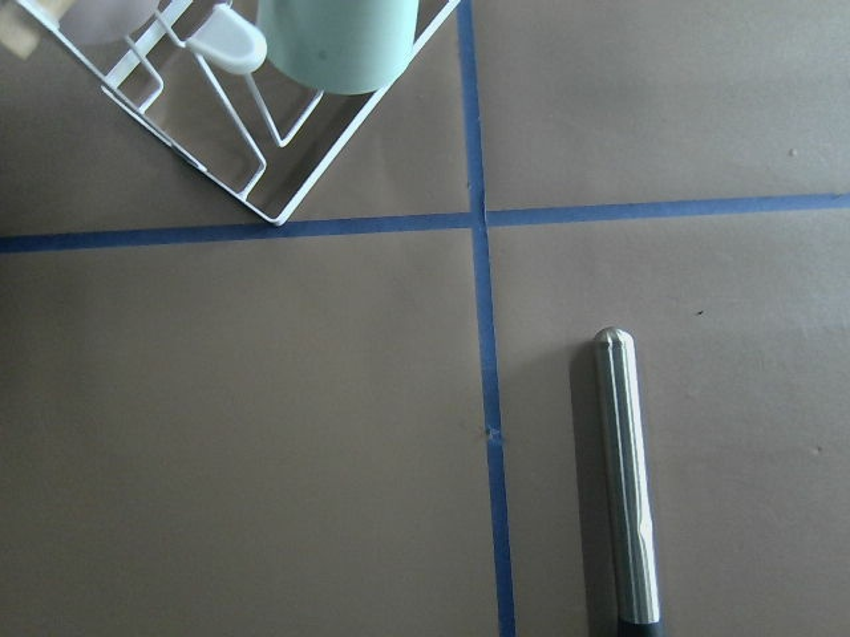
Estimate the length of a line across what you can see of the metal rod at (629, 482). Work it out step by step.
Actual size ≈ 2.3 cm
Edge pixels: (608, 484), (647, 481)
Size in pixels = √((647 − 608)² + (484 − 481)²) = 39 px
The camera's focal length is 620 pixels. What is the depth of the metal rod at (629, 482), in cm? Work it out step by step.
Depth = focal length × actual size ÷ size in pixels = 620 × 2.3 ÷ 39 = 36.6 cm
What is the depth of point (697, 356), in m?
0.388
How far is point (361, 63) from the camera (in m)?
0.278
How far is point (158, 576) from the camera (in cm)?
36.5
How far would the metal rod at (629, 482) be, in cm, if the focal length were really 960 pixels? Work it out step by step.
Depth = focal length × actual size ÷ size in pixels = 960 × 2.3 ÷ 39 = 56.6 cm
